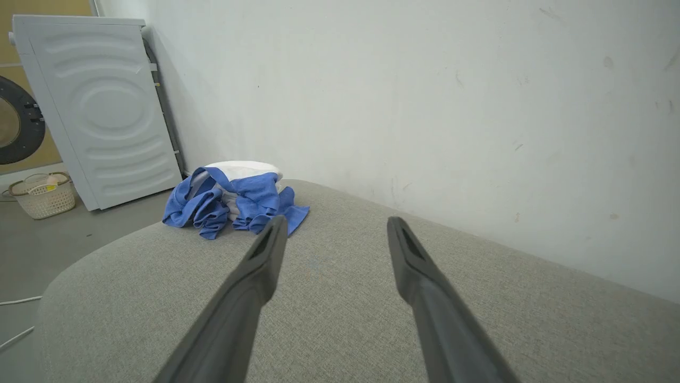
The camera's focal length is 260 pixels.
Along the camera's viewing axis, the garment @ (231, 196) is 44.9 cm out.
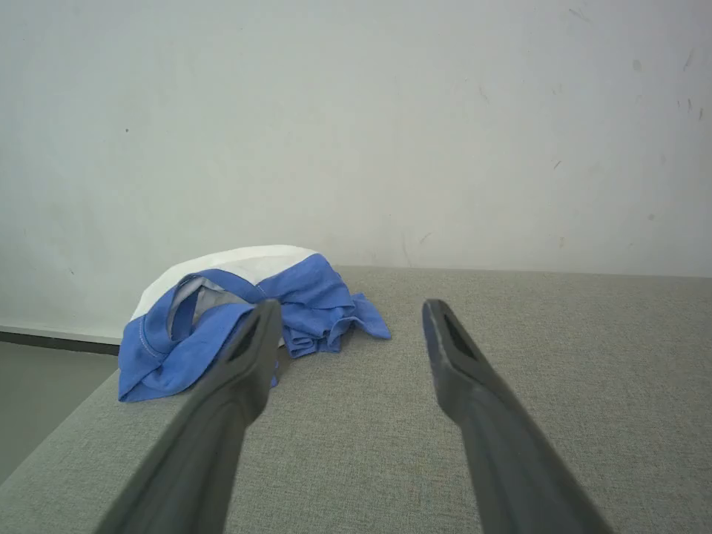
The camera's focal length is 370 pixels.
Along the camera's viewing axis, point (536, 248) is 62.1 cm out.
